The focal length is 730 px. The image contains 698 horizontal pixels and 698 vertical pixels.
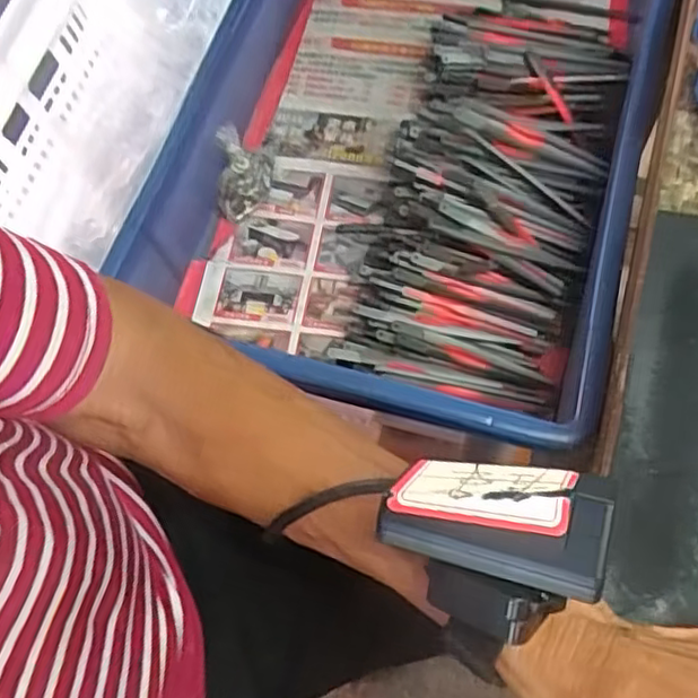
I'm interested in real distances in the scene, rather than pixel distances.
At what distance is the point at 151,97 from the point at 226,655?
50.1 cm

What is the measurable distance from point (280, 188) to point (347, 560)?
0.992 feet

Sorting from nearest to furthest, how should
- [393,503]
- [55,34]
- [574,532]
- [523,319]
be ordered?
[574,532], [393,503], [523,319], [55,34]

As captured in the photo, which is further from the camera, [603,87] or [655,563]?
[603,87]

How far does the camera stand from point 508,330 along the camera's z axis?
0.430 m

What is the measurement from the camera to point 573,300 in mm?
432

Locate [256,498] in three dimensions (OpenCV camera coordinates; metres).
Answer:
(-0.034, 0.057, 0.278)

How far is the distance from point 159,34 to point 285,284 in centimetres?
31.9

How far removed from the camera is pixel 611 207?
413mm

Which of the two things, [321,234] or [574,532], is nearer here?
[574,532]

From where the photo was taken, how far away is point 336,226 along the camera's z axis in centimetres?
49.4

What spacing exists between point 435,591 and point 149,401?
0.133 metres

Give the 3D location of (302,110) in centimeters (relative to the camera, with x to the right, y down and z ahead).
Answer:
(-3.2, -16.9, 52.6)

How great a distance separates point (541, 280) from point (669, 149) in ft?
0.332

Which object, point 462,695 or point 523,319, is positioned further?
point 462,695

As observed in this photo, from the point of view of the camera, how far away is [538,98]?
18.32 inches

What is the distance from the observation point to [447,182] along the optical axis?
0.430 m

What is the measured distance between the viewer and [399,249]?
44.1 cm

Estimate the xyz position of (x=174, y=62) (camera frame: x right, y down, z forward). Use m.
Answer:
(-0.153, -0.254, 0.671)

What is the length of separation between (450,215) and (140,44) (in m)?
0.398

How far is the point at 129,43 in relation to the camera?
2.216 ft

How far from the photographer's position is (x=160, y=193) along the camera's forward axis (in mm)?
439

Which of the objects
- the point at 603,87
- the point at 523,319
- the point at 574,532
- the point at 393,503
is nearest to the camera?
the point at 574,532
